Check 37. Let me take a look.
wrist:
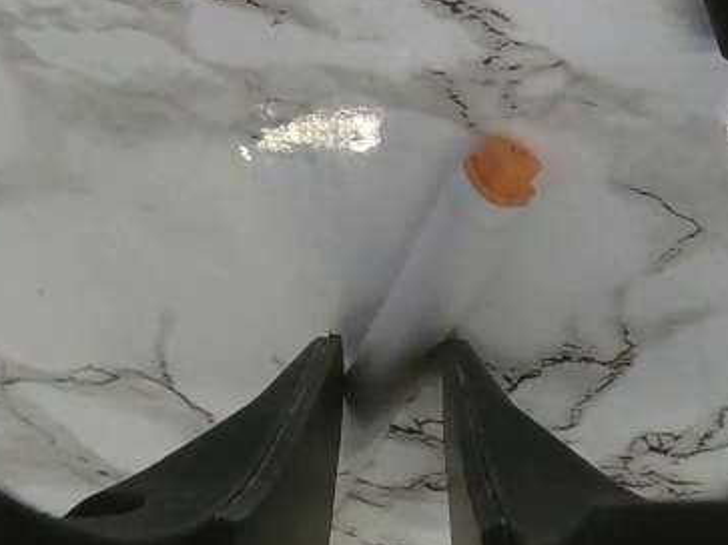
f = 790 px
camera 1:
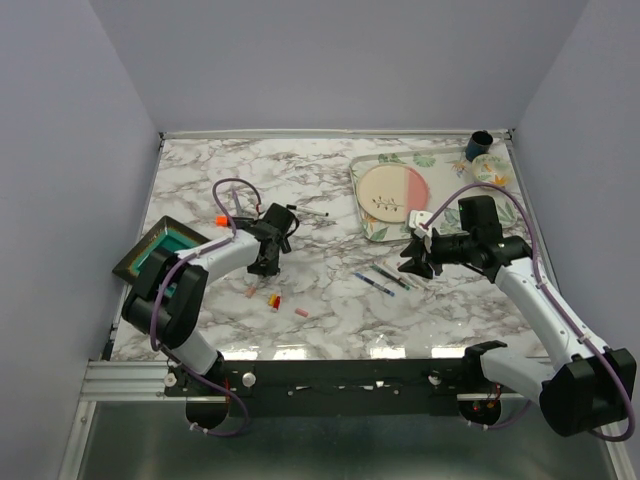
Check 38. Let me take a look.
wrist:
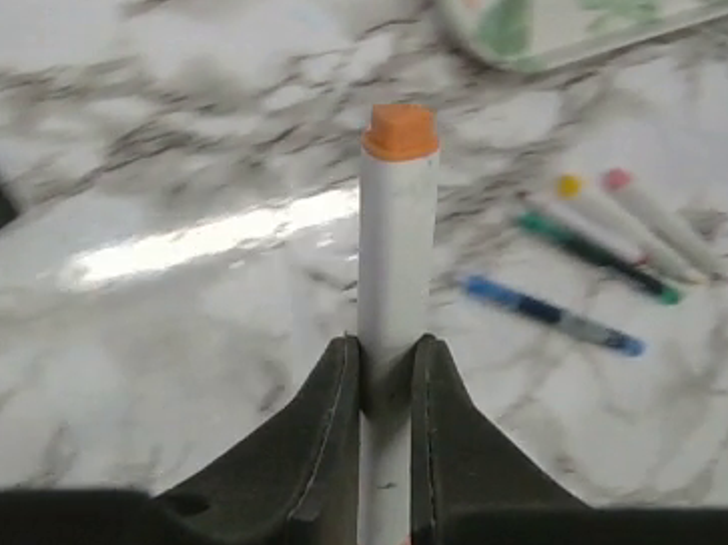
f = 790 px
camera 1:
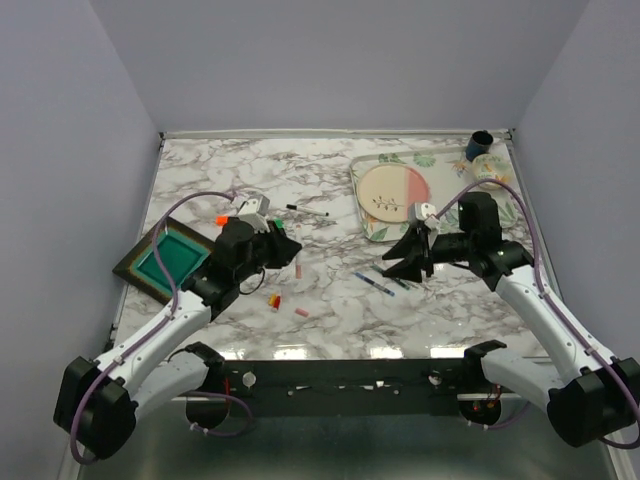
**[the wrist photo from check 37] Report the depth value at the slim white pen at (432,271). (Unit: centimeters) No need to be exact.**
14 centimeters, roughly.

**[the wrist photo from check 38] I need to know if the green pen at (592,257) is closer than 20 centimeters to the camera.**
Nope.

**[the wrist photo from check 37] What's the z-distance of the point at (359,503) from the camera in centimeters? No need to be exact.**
The point at (359,503) sits about 18 centimeters away.

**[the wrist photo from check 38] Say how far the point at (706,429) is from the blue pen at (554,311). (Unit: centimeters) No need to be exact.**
About 13 centimeters.

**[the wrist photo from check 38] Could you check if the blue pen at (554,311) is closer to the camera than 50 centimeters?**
Yep.

